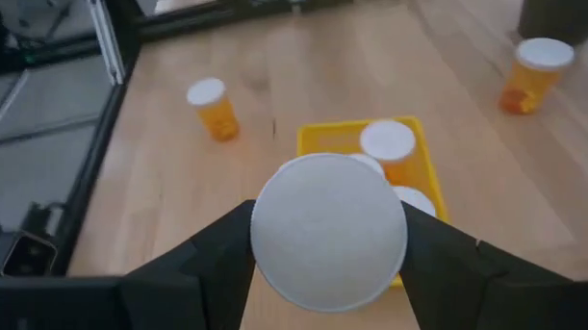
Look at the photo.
How far into the scene is the white cap seen at (327, 230), counting from the camera?
A: 3.6 in
B: 5.9 in
Answer: A
How far into the scene is the surface at (376, 38), counting from the camera?
A: 77.9 in
B: 18.6 in
C: 159.6 in
D: 38.0 in
Answer: B
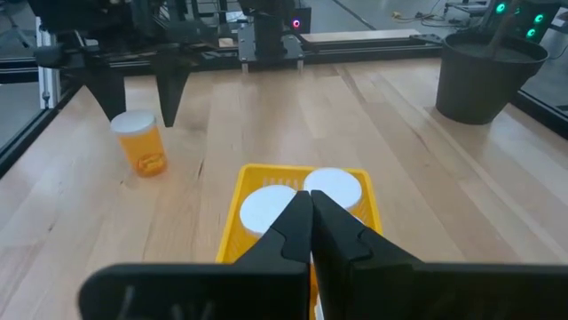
How far into the scene is the cap seen at (134, 123), counting from the camera?
A: 7.0 in
B: 19.6 in
C: 32.7 in
D: 11.7 in
Answer: D
How far into the scene is the surface at (309, 119), counting from the camera?
A: 28.7 in
B: 16.7 in
Answer: B
